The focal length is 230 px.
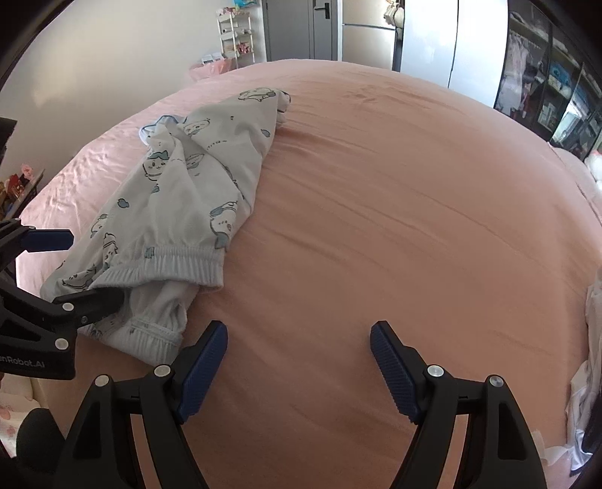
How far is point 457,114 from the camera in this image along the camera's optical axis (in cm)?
37.3

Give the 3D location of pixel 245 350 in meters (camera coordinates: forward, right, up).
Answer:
(0.122, -0.031, -0.049)

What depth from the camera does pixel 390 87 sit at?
0.462 meters

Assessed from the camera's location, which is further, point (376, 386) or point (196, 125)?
point (196, 125)

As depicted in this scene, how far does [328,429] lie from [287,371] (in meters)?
0.039

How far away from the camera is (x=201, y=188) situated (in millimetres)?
159

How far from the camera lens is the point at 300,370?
115 millimetres

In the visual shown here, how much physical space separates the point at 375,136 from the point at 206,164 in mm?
215

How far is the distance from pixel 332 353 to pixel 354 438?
5.0 centimetres

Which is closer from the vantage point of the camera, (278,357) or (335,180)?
(278,357)

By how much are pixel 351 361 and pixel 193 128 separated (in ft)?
0.817

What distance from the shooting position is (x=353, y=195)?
193mm

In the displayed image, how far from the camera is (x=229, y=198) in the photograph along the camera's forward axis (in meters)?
0.157

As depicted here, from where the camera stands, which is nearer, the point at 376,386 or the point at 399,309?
the point at 376,386

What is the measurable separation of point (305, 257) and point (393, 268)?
60 mm

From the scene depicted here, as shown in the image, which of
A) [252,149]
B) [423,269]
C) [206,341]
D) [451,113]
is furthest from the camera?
[451,113]

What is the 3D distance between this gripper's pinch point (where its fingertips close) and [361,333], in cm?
3.3

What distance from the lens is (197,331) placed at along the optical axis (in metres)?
0.129

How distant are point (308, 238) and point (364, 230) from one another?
43 mm

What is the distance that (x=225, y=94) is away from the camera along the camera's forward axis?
0.437 metres

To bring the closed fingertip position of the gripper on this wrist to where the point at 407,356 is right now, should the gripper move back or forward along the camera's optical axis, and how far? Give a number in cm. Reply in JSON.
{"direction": "back", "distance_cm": 4.7}

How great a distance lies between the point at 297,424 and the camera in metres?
0.097

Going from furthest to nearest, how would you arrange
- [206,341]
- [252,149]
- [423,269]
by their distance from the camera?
[252,149], [423,269], [206,341]

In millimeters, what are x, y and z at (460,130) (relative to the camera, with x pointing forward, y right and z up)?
(306, 297, 246)

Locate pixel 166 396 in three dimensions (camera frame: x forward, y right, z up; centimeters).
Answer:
(6.0, -4.6, -4.6)

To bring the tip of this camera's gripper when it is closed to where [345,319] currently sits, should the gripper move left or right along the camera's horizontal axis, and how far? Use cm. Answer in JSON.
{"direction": "right", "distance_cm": 2.5}

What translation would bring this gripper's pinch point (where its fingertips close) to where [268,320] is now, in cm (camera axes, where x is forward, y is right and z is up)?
(0.4, -2.0, 0.3)
